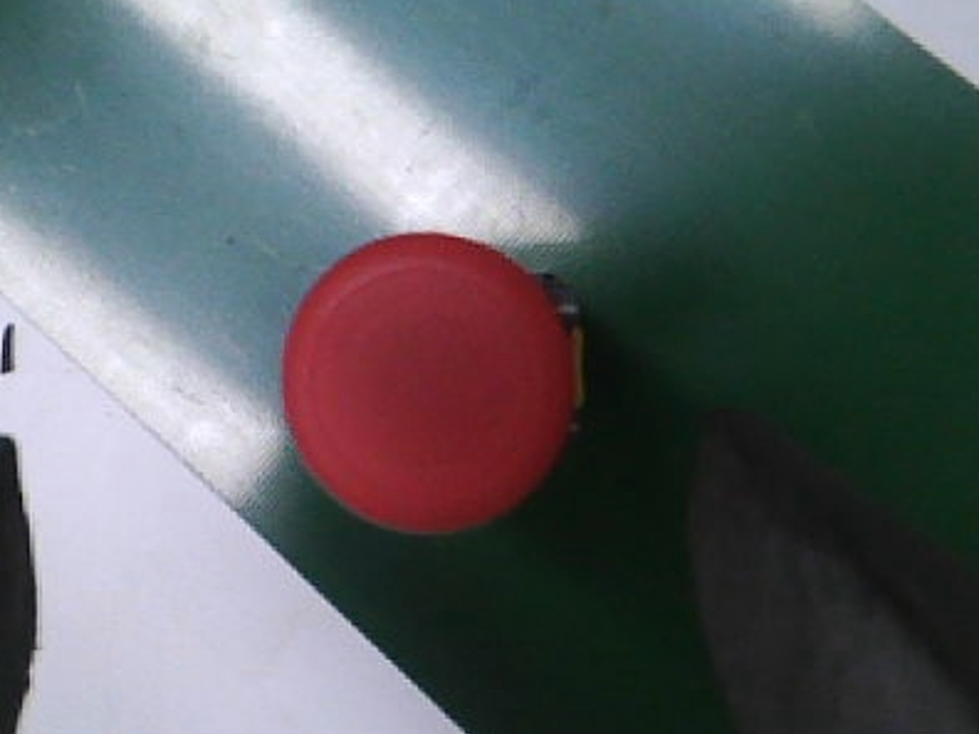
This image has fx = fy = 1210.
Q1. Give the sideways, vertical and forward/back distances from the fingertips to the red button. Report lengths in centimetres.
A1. right by 0.6 centimeters, up by 0.5 centimeters, forward by 2.0 centimeters

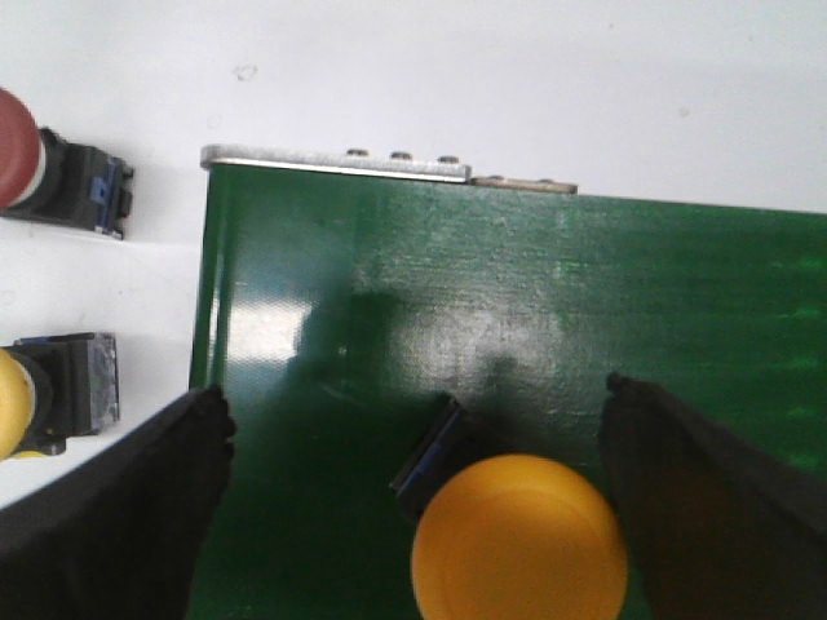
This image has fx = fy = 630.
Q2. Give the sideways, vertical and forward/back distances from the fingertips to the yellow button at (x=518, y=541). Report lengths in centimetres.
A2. right by 1.8 centimeters, down by 0.8 centimeters, back by 1.0 centimeters

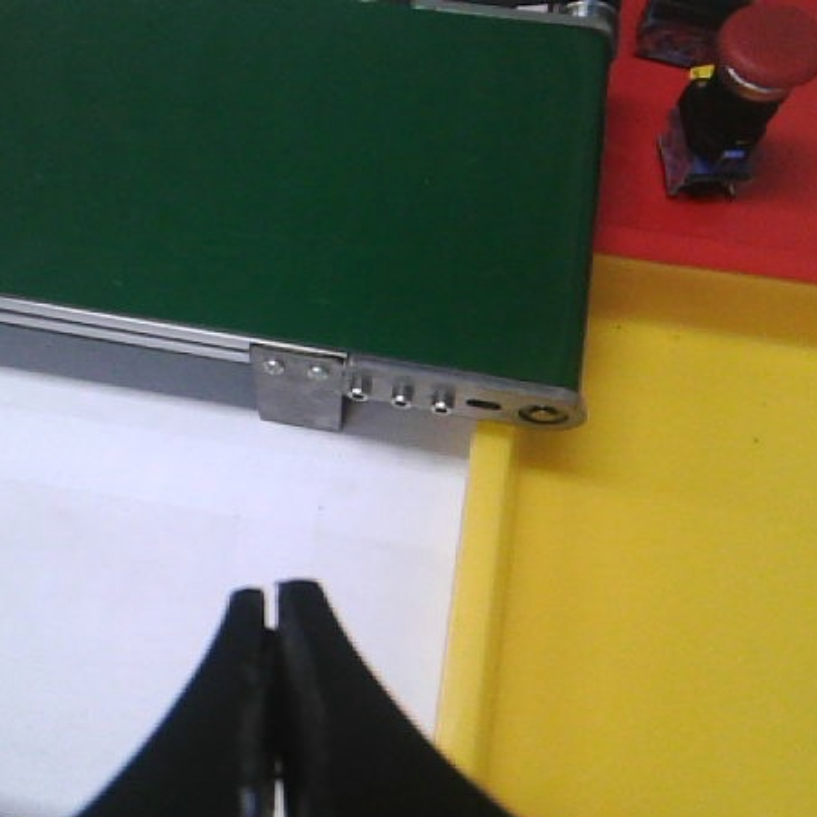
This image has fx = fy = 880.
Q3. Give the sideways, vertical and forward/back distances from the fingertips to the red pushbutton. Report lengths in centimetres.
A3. right by 17.6 centimeters, up by 8.2 centimeters, forward by 23.8 centimeters

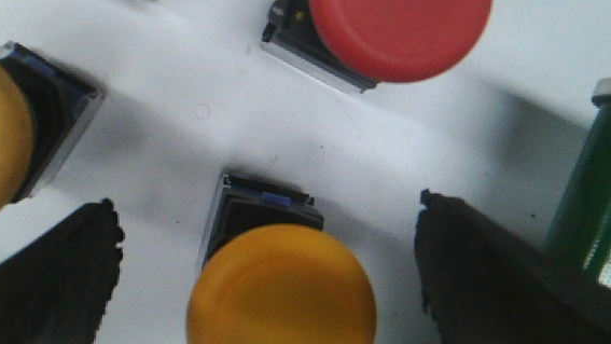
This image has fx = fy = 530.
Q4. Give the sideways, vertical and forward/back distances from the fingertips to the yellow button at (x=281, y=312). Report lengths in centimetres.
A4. right by 0.3 centimeters, down by 0.1 centimeters, back by 1.3 centimeters

